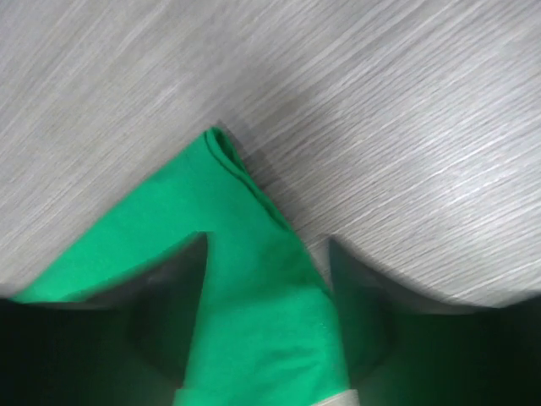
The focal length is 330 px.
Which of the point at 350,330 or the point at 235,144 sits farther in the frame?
the point at 235,144

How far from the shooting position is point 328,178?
0.184 metres

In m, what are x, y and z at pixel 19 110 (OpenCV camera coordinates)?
(-0.162, -0.059, 0.210)

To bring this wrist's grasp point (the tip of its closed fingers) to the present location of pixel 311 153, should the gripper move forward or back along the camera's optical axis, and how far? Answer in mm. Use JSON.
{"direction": "forward", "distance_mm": 33}

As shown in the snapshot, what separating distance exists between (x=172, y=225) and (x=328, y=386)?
14.5cm

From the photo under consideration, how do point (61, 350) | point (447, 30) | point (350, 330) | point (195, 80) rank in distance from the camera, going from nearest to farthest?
point (61, 350) → point (350, 330) → point (447, 30) → point (195, 80)

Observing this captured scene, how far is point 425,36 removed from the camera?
0.516ft

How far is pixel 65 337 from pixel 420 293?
0.254ft

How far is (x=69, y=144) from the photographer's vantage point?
210 millimetres

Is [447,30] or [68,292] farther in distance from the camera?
[68,292]

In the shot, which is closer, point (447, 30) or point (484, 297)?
point (447, 30)

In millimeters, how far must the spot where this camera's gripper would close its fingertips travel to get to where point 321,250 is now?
58

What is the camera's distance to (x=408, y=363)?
0.061 metres

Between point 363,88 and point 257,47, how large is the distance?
0.059 meters

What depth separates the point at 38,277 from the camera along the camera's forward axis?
24.4cm

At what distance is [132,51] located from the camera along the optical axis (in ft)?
0.611

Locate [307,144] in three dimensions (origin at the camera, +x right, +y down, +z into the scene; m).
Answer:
(0.019, -0.032, 0.181)

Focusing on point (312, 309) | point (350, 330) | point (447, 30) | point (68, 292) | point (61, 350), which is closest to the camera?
point (61, 350)

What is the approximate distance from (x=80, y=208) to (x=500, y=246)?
256 millimetres

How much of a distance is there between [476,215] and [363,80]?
0.093m

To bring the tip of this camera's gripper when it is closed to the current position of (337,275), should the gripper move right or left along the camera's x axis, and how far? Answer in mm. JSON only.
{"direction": "right", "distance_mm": 27}

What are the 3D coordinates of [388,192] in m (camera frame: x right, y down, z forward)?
(0.063, -0.006, 0.180)

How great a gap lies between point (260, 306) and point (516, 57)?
0.624 feet

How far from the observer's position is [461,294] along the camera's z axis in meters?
0.187

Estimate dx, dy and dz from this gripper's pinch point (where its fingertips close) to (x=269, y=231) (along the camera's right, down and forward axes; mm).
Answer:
(1, -1, 49)

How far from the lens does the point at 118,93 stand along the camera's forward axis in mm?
194

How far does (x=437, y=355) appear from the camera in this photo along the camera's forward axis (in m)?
0.055
